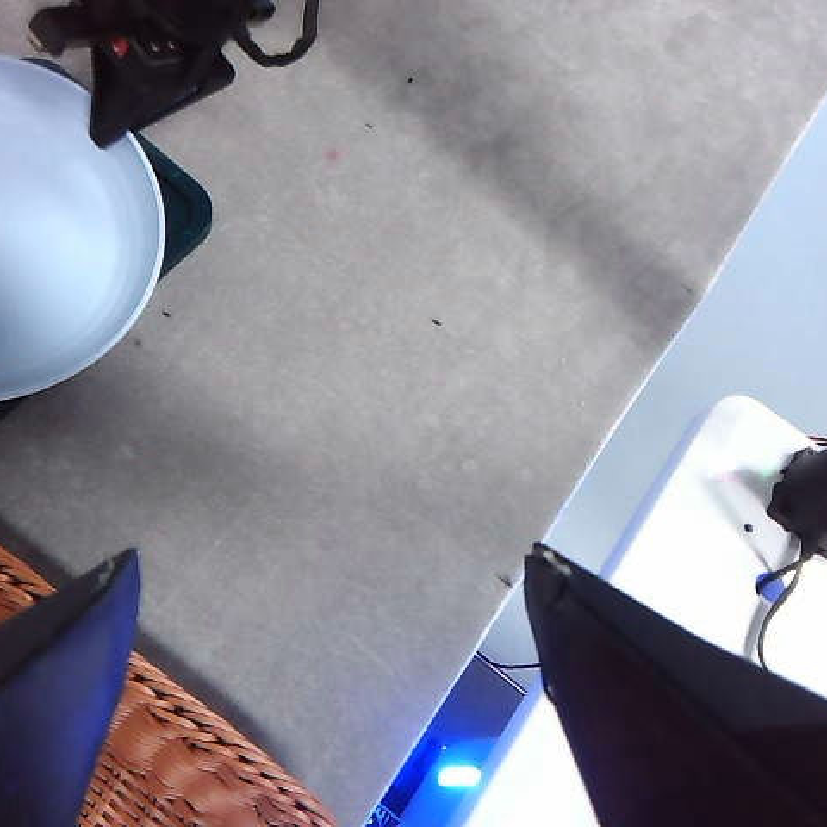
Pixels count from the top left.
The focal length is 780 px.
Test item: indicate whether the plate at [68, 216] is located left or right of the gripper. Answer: Left
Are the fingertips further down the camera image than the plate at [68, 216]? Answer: Yes
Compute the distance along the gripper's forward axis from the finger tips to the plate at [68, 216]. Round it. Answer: 37 centimeters
